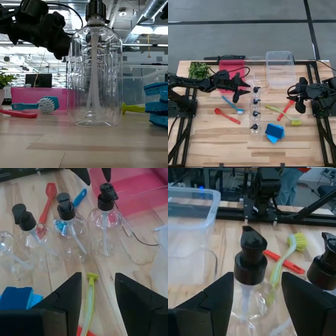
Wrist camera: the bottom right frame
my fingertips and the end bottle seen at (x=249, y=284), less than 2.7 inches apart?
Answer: Yep
